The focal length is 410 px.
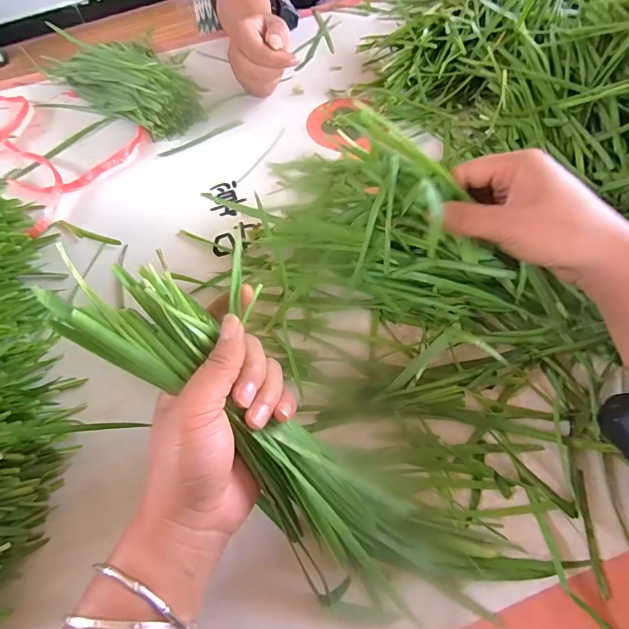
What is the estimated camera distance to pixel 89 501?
0.922 feet

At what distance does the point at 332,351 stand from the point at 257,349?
9.1 cm

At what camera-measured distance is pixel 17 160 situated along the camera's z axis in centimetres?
47.3

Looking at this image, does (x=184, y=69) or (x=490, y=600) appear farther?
(x=184, y=69)

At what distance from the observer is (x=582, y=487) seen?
264mm

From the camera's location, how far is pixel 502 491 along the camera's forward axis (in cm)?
26.3

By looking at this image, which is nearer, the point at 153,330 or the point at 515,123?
the point at 153,330

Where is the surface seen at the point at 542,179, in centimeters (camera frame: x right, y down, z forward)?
(14.0, -8.3, 24.8)

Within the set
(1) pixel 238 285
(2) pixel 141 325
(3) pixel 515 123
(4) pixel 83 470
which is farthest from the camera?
(3) pixel 515 123

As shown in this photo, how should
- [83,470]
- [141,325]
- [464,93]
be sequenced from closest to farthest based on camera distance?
[141,325] < [83,470] < [464,93]

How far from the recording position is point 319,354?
12.67 inches

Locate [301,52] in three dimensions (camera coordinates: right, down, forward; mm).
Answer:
(-18, -358, 555)

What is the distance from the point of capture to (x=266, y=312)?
1.116 feet

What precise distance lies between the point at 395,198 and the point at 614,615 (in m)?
0.28

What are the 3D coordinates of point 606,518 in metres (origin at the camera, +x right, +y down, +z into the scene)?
(0.183, 0.128, 0.255)

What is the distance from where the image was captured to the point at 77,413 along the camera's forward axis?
0.31m

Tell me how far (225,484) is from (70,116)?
0.53m

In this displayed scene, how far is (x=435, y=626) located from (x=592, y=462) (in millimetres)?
146

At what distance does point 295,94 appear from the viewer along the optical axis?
510 mm

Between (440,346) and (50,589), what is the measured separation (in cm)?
30.3

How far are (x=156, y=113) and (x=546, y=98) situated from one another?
400 mm

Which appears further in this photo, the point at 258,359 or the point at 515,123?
the point at 515,123

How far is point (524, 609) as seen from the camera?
0.765 ft
